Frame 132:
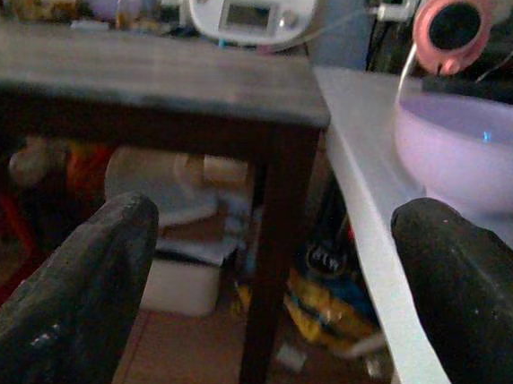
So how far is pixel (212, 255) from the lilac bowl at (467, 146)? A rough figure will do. About 720 millimeters.
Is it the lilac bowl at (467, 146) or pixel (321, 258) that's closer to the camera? It's the lilac bowl at (467, 146).
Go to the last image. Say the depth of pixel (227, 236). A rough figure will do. Maybe 925 millimeters.
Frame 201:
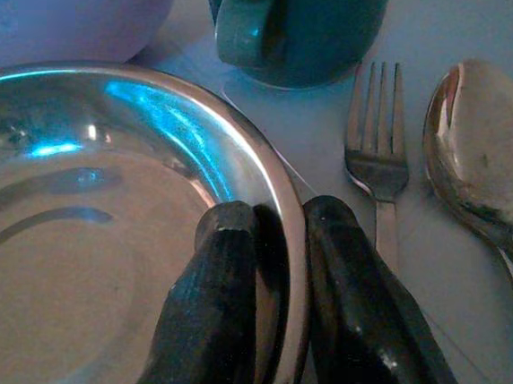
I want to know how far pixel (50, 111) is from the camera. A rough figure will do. The camera is 134 millimeters from pixel (50, 111).
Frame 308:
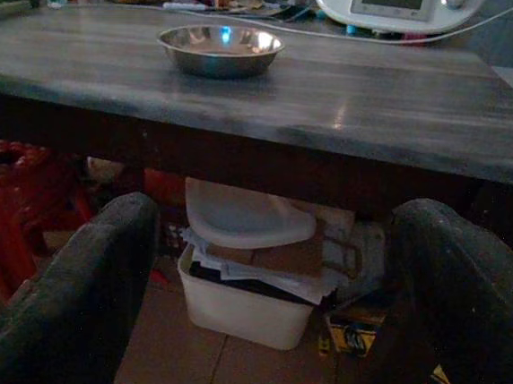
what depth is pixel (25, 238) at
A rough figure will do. 649 millimeters, roughly.
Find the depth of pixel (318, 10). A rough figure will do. It's roughly 672 millimeters from the lens.
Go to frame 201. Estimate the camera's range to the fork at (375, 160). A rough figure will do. Close to 127 millimeters.
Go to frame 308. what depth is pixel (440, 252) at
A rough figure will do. I'd estimate 79 millimeters.
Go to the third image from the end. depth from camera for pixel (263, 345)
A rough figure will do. The depth is 764 millimeters.
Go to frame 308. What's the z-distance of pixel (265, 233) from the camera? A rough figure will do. Looks like 774 millimeters.
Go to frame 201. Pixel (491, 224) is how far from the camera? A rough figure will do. It's about 109 millimeters away.
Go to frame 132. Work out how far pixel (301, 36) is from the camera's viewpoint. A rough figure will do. 791 millimeters.
